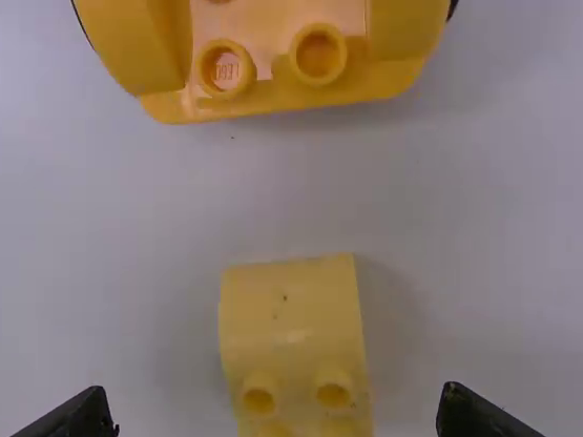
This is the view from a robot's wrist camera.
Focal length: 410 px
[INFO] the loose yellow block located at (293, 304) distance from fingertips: 1.1 inches
